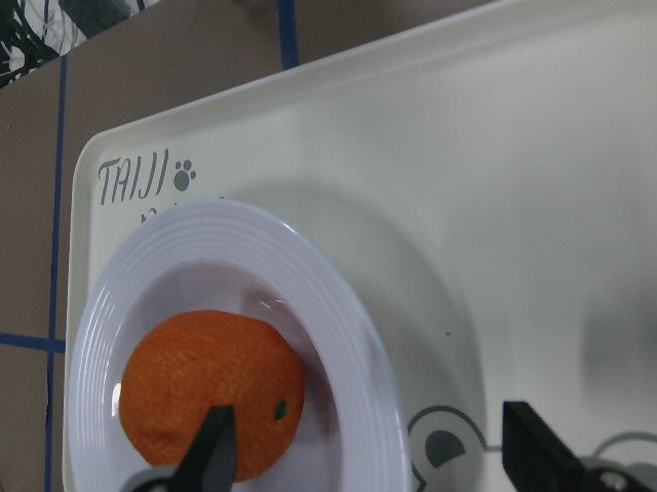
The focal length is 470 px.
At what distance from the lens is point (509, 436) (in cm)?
14.1

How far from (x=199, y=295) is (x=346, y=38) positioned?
0.502 ft

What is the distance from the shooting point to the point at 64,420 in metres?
0.33

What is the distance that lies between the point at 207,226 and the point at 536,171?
150 mm

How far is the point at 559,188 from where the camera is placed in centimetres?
17.8

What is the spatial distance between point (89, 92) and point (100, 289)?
18.0 centimetres

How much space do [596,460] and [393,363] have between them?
0.08 m

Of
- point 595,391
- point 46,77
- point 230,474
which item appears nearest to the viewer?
point 230,474

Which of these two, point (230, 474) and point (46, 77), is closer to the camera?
point (230, 474)

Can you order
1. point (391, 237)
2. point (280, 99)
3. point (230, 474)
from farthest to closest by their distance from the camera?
1. point (280, 99)
2. point (391, 237)
3. point (230, 474)

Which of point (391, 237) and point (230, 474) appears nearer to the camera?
point (230, 474)

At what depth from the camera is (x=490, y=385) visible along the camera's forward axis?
0.19 metres

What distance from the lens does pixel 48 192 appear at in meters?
0.39

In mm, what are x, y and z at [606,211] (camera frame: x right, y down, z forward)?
(97, -11, 170)

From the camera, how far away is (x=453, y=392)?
0.19 meters

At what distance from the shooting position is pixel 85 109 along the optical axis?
37.1 centimetres

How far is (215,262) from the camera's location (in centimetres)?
23.3

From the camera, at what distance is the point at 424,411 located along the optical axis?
0.20 metres

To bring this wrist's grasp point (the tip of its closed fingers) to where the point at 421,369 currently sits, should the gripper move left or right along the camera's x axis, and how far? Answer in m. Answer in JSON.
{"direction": "right", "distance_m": 0.026}

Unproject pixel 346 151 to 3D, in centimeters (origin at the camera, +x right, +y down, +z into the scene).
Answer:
(0.6, -4.5, 23.1)

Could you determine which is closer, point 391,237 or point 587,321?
point 587,321

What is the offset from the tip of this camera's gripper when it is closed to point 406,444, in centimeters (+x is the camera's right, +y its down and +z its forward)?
(1.5, 1.4, 1.3)

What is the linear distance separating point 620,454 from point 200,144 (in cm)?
25.7

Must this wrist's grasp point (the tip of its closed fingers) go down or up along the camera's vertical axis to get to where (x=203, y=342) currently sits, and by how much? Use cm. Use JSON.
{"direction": "up", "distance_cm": 2.0}

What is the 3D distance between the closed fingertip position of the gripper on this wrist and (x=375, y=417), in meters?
0.02

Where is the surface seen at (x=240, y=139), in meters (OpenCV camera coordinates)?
(-0.054, -0.059, 0.271)

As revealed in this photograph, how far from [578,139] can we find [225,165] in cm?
18.4
